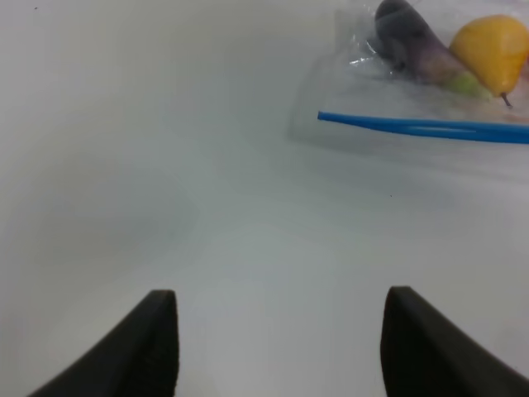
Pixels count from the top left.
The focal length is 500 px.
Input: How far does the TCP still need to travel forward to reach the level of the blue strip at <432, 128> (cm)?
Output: 35.4 cm or so.
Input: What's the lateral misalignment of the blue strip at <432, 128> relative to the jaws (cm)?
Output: 15.1 cm right, more or less.
